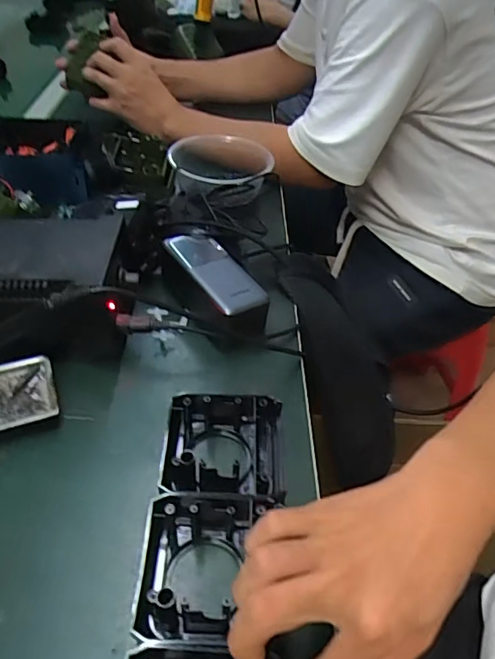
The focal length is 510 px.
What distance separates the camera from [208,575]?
33.9cm

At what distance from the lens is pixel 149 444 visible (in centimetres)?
41.0

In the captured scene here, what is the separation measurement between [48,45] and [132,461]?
1173mm

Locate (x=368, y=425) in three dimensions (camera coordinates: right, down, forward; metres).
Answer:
(0.137, 0.109, 0.580)

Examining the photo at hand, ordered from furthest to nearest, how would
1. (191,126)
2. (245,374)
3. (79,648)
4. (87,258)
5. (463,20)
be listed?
(191,126)
(463,20)
(245,374)
(87,258)
(79,648)

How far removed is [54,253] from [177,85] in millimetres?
584

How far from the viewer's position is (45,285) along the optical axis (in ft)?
1.36

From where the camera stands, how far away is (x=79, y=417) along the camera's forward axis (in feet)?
1.39

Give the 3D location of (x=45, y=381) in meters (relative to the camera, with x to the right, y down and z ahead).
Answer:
(-0.171, 0.044, 0.434)

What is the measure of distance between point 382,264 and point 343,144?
0.25m

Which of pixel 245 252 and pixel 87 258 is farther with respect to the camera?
pixel 245 252

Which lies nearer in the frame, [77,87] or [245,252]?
[245,252]

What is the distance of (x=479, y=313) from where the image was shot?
863mm

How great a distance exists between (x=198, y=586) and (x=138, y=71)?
26.96 inches

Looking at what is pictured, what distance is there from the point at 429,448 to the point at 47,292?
0.31 metres

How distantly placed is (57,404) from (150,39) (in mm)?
866

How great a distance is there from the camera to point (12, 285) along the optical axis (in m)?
0.41

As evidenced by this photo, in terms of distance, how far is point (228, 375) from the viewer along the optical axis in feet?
1.57

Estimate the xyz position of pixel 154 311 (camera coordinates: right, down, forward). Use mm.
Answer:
(-93, -18, 509)

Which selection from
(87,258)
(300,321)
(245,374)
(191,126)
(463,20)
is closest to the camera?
(87,258)

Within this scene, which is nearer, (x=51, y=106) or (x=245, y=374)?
(x=245, y=374)

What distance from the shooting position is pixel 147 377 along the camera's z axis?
468mm

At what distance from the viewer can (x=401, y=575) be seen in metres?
0.26
